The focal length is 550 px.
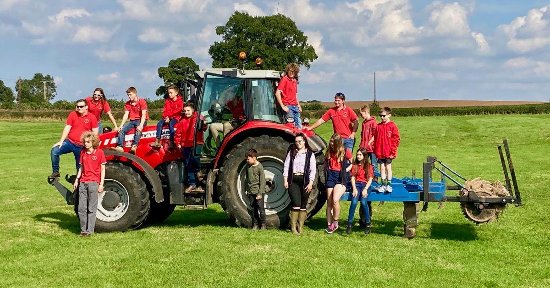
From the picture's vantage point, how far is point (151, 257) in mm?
6891

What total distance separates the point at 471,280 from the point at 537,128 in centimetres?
3031

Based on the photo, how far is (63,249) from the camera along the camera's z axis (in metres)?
7.42

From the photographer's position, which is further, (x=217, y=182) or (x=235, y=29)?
(x=235, y=29)

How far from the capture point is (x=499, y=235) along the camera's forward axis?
8391 mm

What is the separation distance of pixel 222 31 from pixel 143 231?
170 ft

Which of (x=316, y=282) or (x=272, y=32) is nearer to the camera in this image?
(x=316, y=282)

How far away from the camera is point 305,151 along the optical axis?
27.2ft

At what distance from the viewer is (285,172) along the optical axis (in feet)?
27.1

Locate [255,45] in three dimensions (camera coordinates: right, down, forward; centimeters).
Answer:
(-195, -1010, 5647)

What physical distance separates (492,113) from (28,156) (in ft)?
115

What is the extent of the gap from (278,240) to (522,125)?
1218 inches

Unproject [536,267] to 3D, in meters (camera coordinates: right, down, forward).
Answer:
(3.13, 1.48, 6.60)

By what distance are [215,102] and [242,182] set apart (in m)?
1.33

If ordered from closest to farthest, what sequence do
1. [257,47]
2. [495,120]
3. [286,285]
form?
[286,285] → [495,120] → [257,47]

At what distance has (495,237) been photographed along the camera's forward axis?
831 centimetres

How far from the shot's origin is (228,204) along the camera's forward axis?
855 cm

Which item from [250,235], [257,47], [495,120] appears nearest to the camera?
[250,235]

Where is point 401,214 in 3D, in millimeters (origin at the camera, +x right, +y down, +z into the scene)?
(2418, 1356, 10570)

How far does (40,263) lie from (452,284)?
4799 mm

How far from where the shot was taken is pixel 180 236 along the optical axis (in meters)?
8.28

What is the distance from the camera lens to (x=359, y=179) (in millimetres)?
8414

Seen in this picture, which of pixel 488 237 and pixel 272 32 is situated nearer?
pixel 488 237
